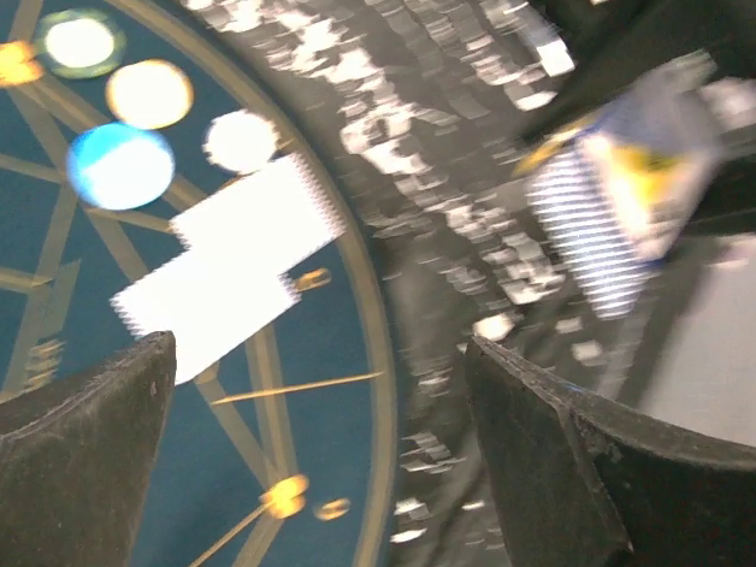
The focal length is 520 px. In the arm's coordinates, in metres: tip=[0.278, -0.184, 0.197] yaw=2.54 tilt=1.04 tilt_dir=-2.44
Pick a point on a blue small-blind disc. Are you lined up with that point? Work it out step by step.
Blue small-blind disc: at (119, 154)
Where the gripper would land if lowered vertically: (199, 342)
Gap right in the image ≈ -0.050 m
Gap up in the image ≈ 0.106 m
Image right, in the arm's axes = (cos(yaw), sin(yaw)) = (cos(2.54), sin(2.54)) = (-0.824, 0.566)
Image up, in the arm's axes = (-sin(yaw), cos(yaw)) = (-0.566, -0.824)
Move = gap right × image right + gap up × image up = -0.050 × (-0.824, 0.566) + 0.106 × (-0.566, -0.824) = (-0.019, -0.116) m
Goal = tip + move = (0.278, -0.184) + (-0.019, -0.116) = (0.259, -0.300) m
Length of the move = √((-0.019)² + (-0.116)²) = 0.118 m
Lined up (within 0.02 m)? 0.118 ≥ 0.02, so no
